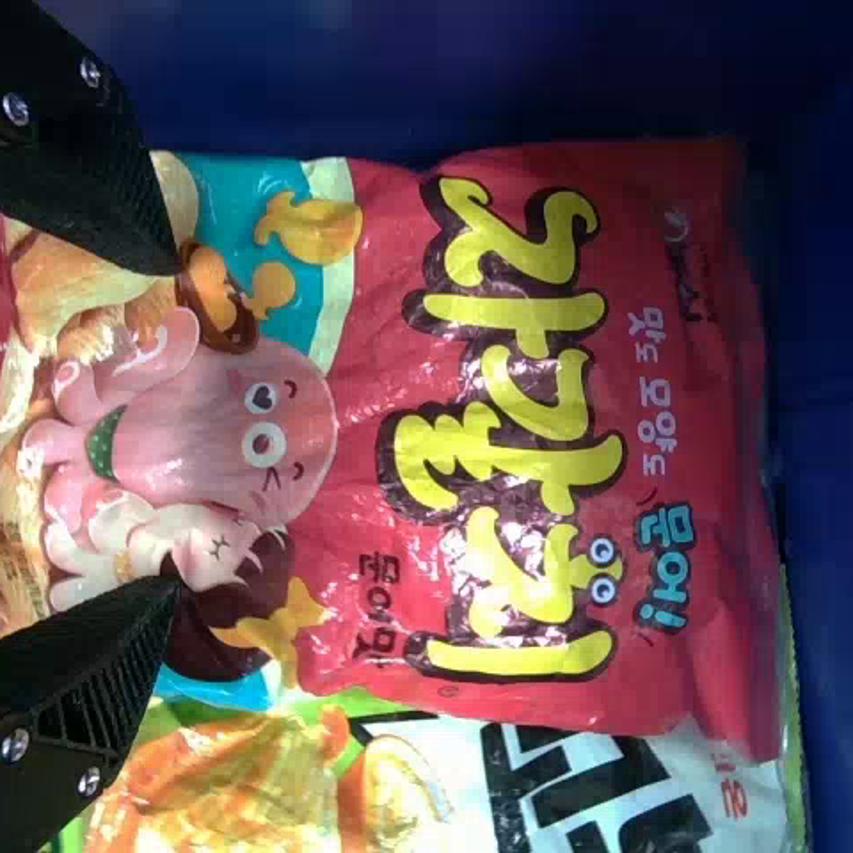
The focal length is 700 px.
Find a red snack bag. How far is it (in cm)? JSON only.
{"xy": [466, 498], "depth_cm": 17.8}
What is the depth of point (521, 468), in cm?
17.9
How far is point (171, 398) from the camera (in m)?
0.170
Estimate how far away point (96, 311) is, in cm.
16.9
